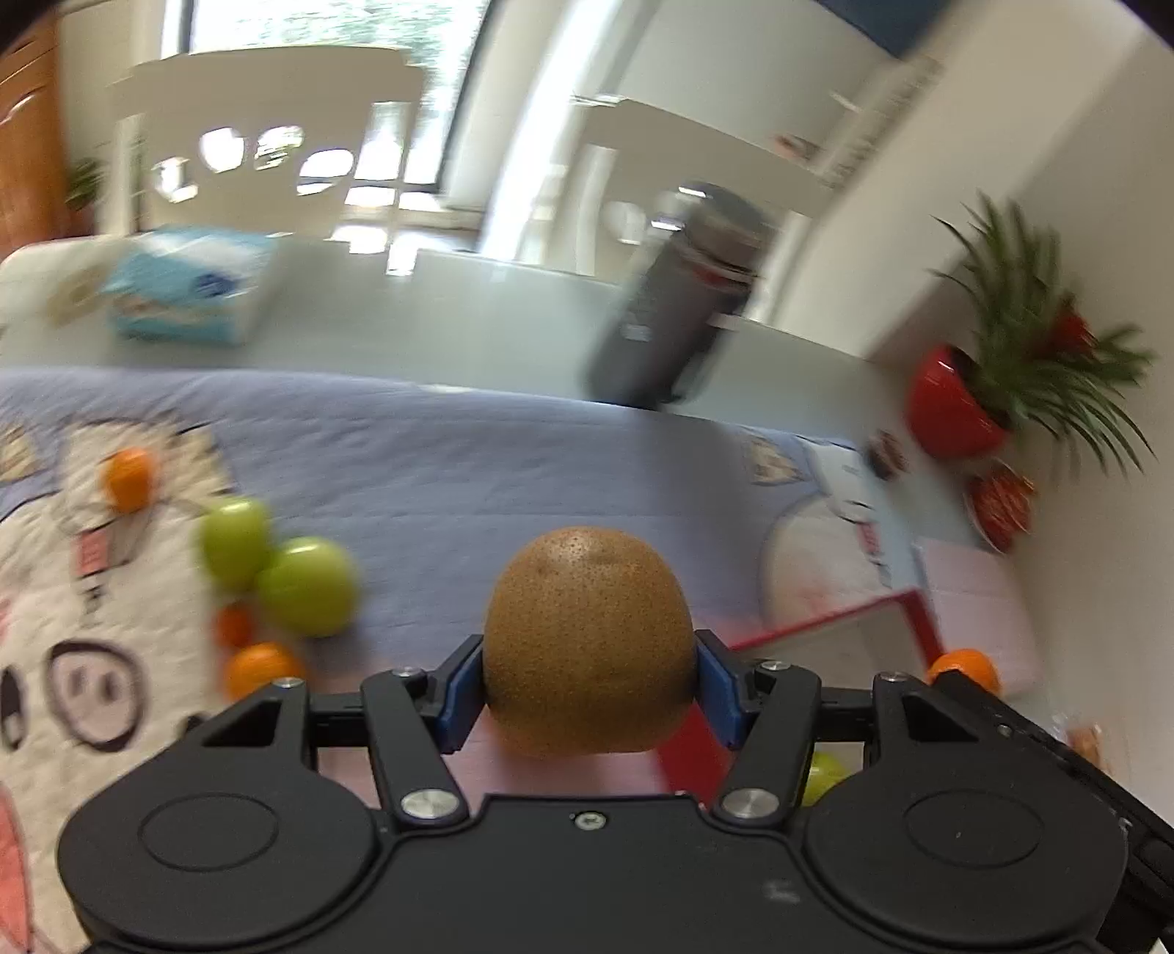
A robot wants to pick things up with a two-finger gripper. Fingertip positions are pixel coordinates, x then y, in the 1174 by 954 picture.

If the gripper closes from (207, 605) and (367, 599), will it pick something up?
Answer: Yes

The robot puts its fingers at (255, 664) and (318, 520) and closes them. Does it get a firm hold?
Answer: No

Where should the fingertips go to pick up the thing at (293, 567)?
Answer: [[247, 626], [303, 535]]

